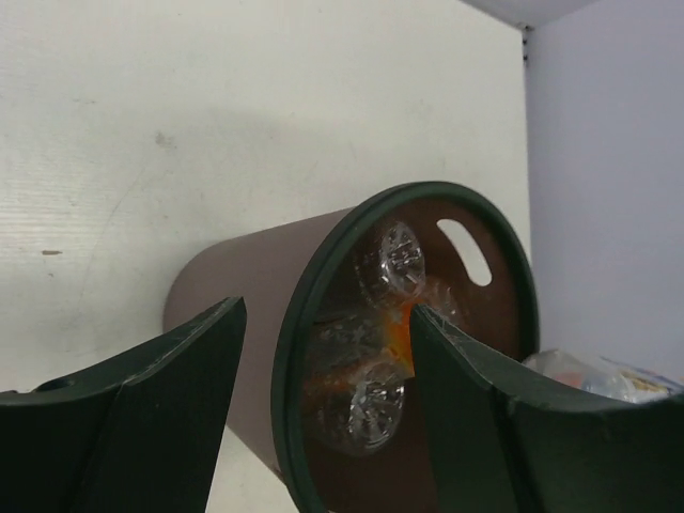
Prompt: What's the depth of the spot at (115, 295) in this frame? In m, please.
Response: About 0.34 meters.

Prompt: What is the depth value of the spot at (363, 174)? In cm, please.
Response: About 51 centimeters.

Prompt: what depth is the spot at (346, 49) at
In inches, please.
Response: About 19 inches.

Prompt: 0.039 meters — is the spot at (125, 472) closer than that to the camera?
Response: No.

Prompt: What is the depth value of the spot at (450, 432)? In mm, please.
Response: About 96 millimeters.

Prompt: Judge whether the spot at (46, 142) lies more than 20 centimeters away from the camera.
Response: Yes.

